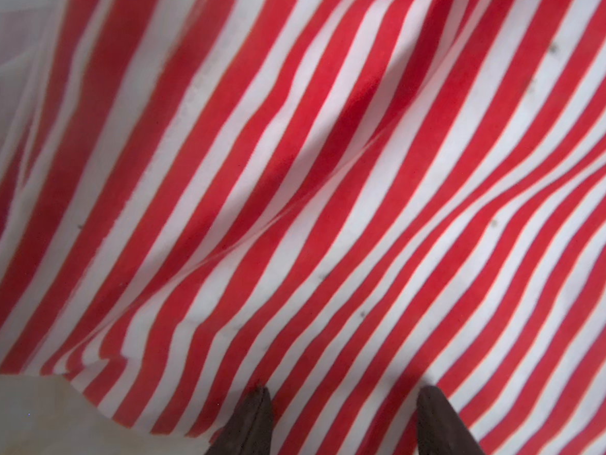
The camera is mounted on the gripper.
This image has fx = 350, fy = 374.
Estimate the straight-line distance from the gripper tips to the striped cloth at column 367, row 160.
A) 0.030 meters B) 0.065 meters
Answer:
B
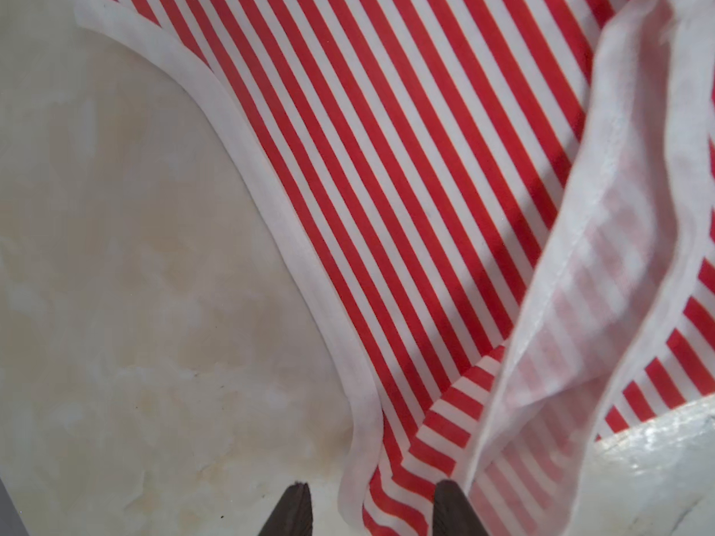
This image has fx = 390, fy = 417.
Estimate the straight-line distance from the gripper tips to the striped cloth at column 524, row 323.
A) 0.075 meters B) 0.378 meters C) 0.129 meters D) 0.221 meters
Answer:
A
